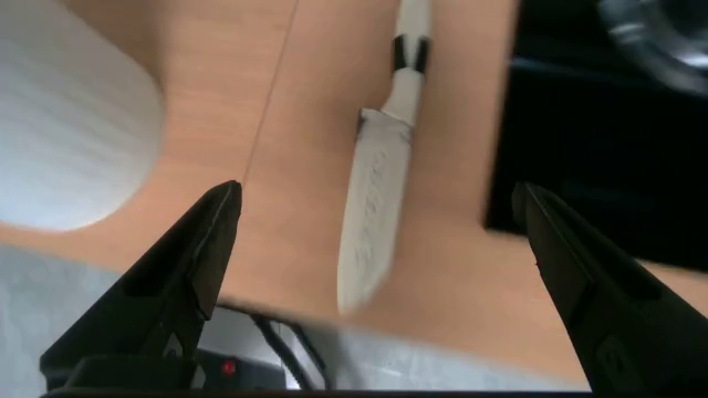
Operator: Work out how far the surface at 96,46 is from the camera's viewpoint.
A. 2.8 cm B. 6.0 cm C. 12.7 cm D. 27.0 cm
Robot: D
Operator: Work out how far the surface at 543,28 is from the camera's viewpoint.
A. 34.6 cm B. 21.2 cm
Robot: A
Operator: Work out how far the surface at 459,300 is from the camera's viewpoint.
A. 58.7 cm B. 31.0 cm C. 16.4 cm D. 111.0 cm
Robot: B
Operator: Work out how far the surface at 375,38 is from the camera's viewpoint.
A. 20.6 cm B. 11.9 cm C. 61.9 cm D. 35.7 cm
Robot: D
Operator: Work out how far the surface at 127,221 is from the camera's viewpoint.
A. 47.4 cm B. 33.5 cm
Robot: B
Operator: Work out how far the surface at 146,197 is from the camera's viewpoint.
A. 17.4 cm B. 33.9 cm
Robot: B
